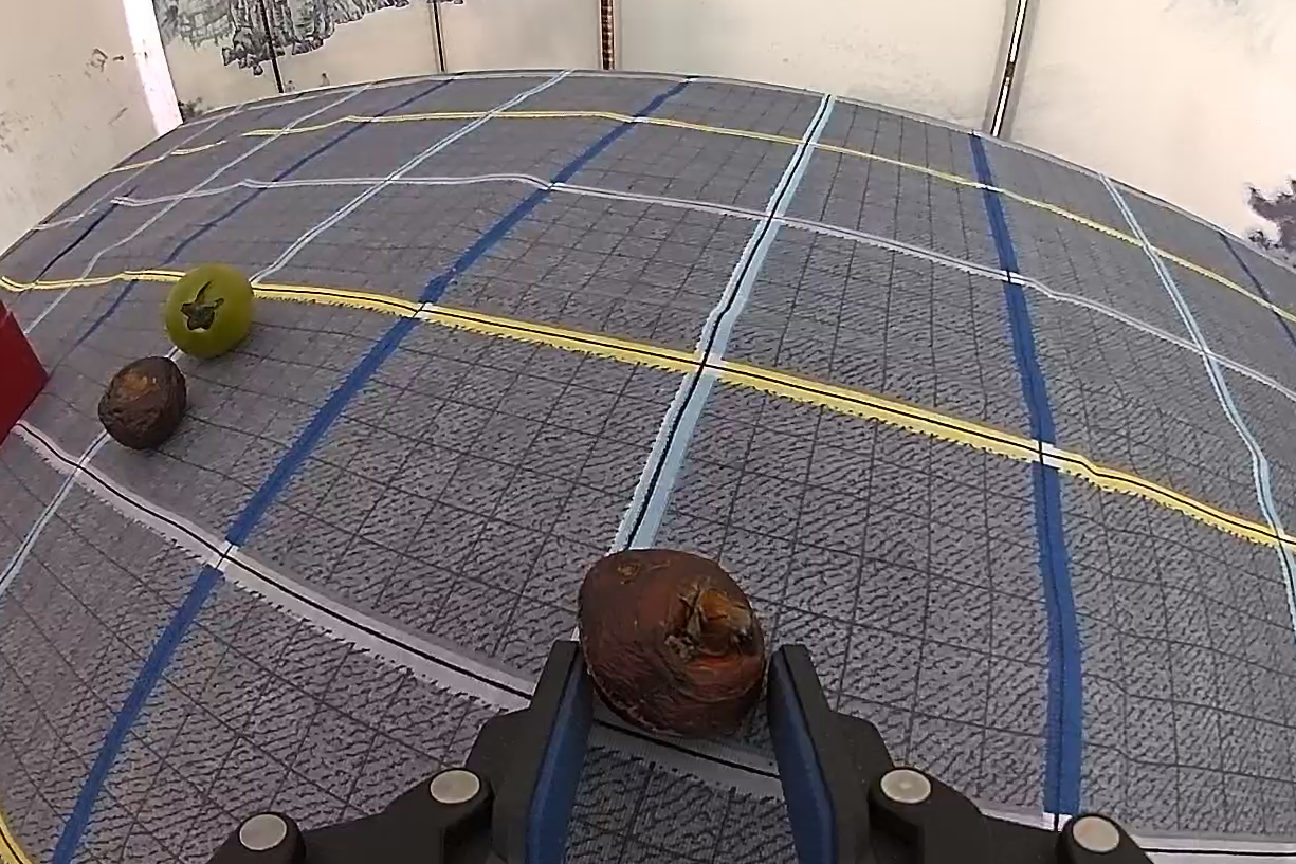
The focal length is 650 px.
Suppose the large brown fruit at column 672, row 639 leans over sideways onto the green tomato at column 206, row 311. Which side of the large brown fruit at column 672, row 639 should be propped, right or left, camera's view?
Left
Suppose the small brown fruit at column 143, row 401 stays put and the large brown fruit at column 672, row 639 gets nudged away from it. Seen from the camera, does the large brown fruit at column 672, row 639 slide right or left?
Right
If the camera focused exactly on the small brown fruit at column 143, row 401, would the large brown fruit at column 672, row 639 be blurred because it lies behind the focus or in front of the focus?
In front of the focus
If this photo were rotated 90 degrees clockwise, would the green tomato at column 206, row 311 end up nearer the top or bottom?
Top
